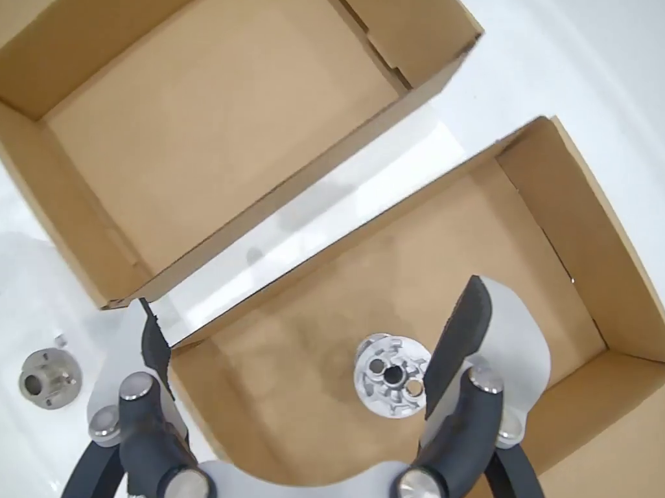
<question>Explaining to a person looking back at the camera: is the finned metal cylinder at [392, 376] on their right or left relative to the round flange?</question>
<answer>left</answer>
<question>Copying the photo's arrangement of the round flange and the finned metal cylinder at [392, 376] onto a shelf, which side would the finned metal cylinder at [392, 376] occupy, right or left?</question>
<answer>right</answer>
